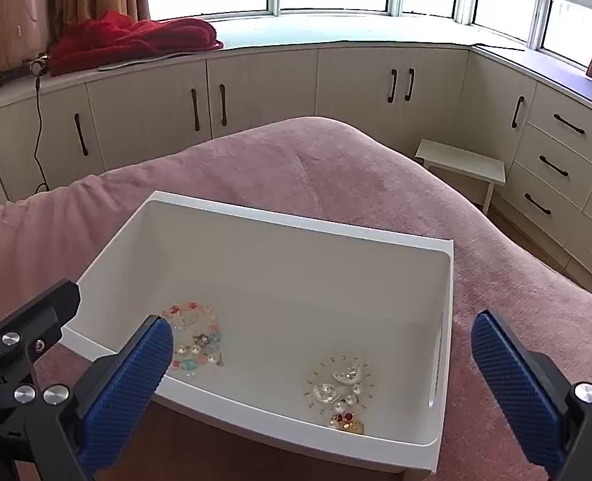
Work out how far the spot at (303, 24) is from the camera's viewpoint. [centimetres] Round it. Estimated at 127 cm.
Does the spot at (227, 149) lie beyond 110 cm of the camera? No.
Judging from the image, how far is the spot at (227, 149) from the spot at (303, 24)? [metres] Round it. Around 0.98 m.
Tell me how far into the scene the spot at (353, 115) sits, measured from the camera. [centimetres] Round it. 124 cm from the camera.
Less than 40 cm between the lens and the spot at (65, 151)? No.
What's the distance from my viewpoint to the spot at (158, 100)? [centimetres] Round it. Close to 94 cm.
